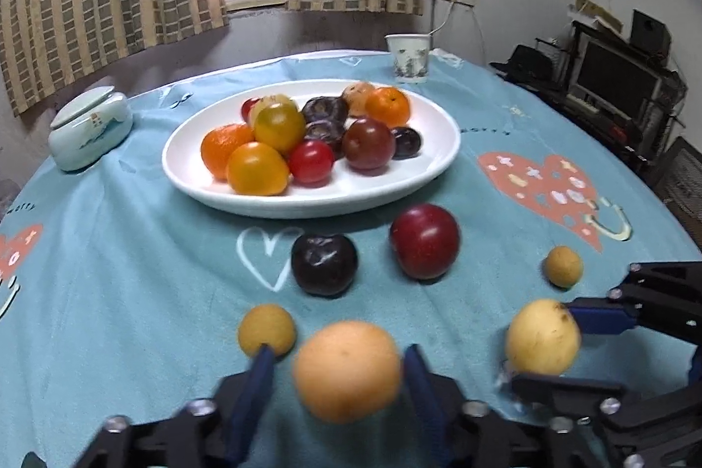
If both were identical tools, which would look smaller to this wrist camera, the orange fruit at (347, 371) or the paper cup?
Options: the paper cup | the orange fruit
the paper cup

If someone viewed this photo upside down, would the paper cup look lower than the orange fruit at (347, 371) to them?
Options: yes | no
yes

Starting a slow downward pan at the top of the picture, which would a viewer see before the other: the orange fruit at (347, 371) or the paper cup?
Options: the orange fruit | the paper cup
the paper cup

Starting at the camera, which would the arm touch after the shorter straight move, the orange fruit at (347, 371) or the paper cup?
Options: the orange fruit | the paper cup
the orange fruit

